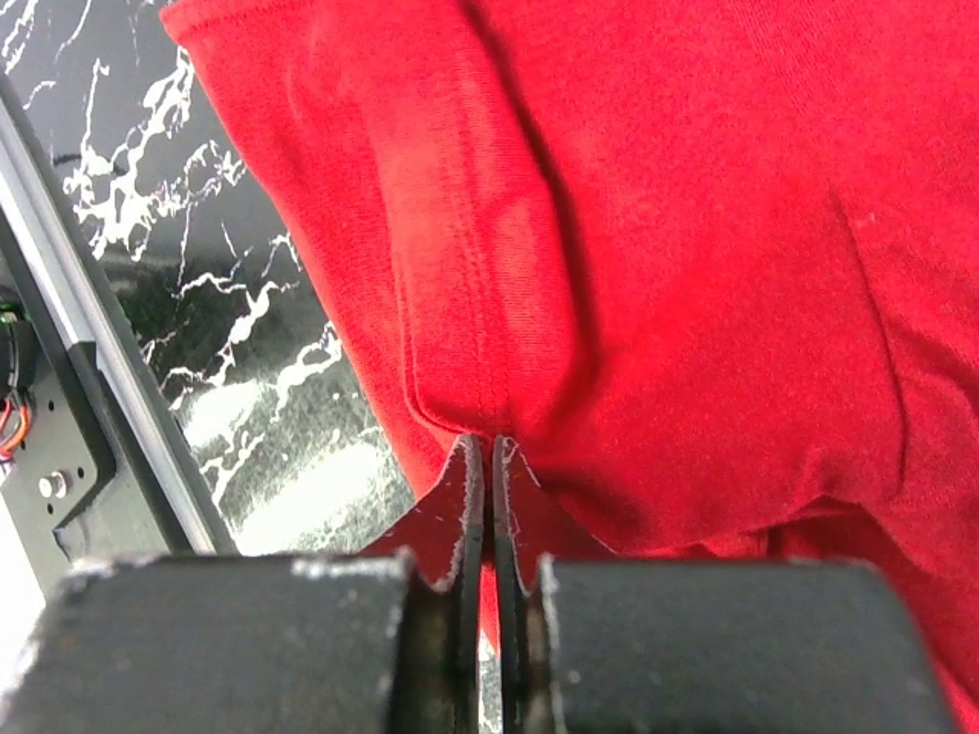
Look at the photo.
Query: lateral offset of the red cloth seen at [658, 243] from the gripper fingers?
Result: 0.044 metres to the right
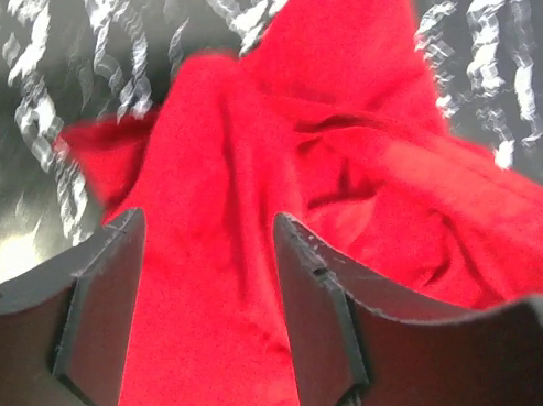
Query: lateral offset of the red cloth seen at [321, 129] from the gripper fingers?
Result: 0.080 metres to the right
